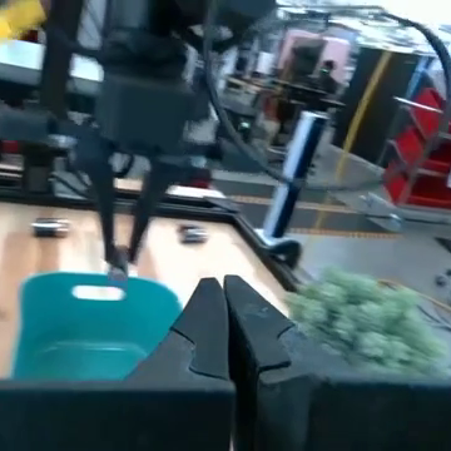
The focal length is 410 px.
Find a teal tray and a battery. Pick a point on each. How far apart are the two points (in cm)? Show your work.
Teal tray: pixel (88, 337), depth ≈ 40.9 cm
Battery: pixel (49, 227), depth ≈ 59.5 cm
Difference across the image ≈ 14.7 cm
Depth difference = 59.5 − 40.9 = 18.6 cm
Straight-line distance = √(difference across the image² + depth difference²) = √(14.7² + 18.6²) = 23.7 cm
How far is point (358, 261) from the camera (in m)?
2.929
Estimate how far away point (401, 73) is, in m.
3.692
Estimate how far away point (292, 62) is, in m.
4.616
